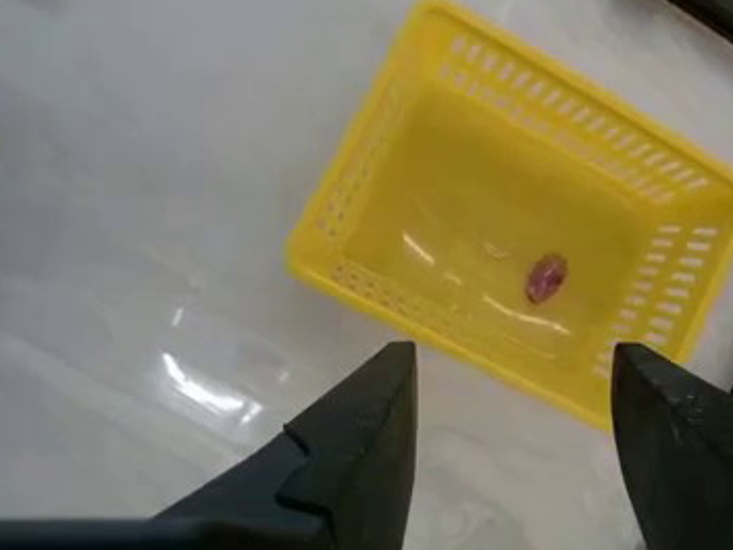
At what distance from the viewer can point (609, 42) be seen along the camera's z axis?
0.305 metres

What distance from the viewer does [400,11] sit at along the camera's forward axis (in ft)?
0.982

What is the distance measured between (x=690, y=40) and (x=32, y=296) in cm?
31.3

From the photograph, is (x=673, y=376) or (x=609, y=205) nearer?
(x=673, y=376)

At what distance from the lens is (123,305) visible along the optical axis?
295 millimetres

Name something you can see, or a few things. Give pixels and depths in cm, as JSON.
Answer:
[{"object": "yellow tray", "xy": [513, 261], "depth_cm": 29.8}]

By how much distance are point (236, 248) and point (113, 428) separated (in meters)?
0.088

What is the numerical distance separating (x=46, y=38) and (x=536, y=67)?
197 millimetres

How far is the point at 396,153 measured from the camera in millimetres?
295

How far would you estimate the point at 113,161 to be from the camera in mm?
294

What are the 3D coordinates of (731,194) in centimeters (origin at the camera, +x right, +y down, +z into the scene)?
(14.6, -3.2, 25.3)

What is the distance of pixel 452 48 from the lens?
26.2 cm

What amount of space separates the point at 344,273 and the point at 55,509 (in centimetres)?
15.2

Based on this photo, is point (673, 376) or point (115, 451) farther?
point (115, 451)

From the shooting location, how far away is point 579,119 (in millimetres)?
263

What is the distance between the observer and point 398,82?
25.8 cm

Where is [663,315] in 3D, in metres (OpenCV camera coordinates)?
(0.124, 0.017, 0.268)

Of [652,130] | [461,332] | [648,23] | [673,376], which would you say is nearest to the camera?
[673,376]
